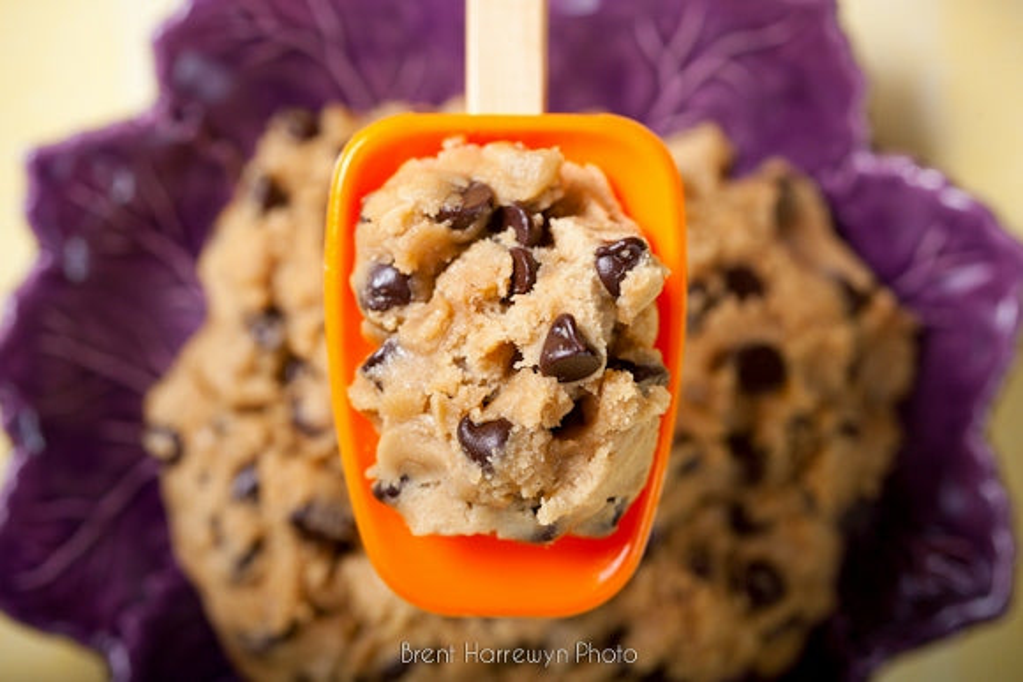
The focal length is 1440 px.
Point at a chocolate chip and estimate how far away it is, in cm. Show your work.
Position in the image: (567, 351)
Opposite edges: (558, 316), (575, 379)
Span in pixels = sqrt((575 - 558)^2 + (379 - 316)^2) = 65 px
Real span: about 1.0 cm
Depth = focal length * real span / span in pixels = 1440 * 1.0 / 65 = 22.2 cm
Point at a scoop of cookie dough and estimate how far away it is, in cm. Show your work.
Position in the image: (508, 344)
Opposite edges: (480, 147), (533, 538)
Span in pixels = sqrt((533 - 480)^2 + (538 - 147)^2) = 395 px
Real span: about 6.4 cm
Depth = focal length * real span / span in pixels = 1440 * 6.4 / 395 = 23.3 cm
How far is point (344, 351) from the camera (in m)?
0.247
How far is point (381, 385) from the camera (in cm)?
23.9
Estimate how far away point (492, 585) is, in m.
0.254
